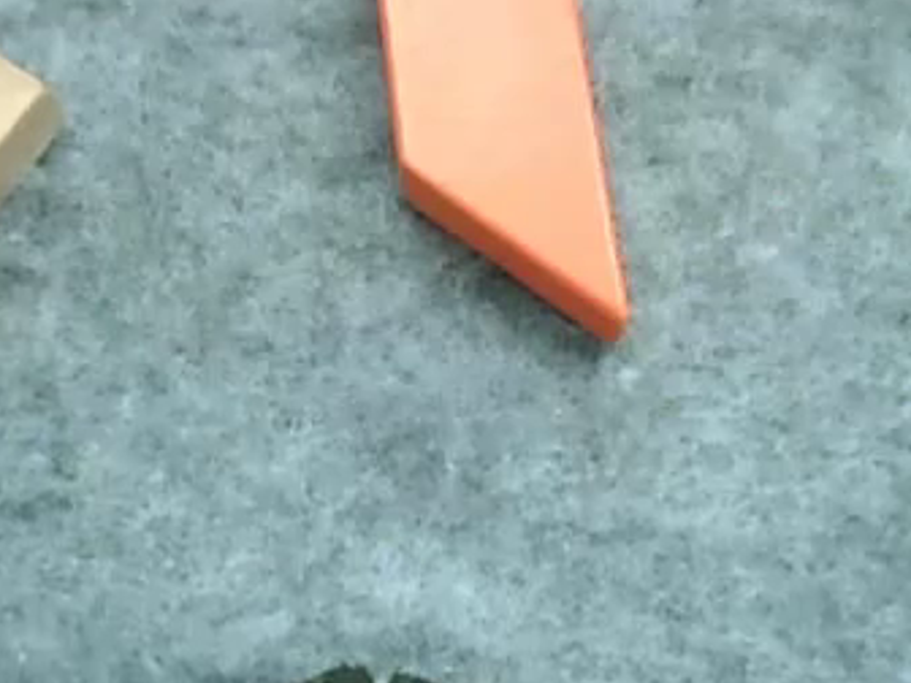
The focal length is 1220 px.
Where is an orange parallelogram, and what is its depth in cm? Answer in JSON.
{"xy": [500, 88], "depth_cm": 15.5}
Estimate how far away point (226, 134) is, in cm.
16.4
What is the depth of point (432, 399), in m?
0.153
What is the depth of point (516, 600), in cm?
14.6
